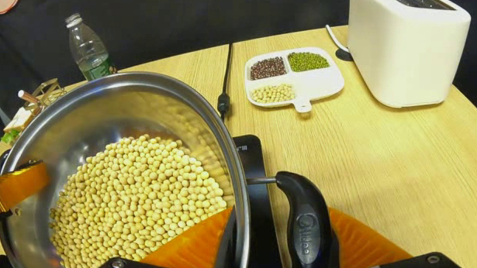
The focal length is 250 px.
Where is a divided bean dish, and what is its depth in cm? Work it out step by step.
Position in the image: (293, 77)
Edges: (244, 87), (342, 75)
Span in the image = sqrt((342 - 244)^2 + (87 - 75)^2) = 99 px
Physical span: about 15.4 cm
Depth = focal length * physical span / span in the image = 250 * 15.4 / 99 = 38.9 cm
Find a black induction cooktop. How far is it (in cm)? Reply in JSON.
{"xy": [254, 166], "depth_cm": 22.1}
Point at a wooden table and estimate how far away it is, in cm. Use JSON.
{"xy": [433, 166], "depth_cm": 22.5}
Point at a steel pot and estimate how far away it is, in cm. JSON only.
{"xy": [107, 111], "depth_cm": 20.5}
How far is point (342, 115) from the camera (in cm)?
31.6
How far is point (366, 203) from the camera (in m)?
0.211
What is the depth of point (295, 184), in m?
0.133
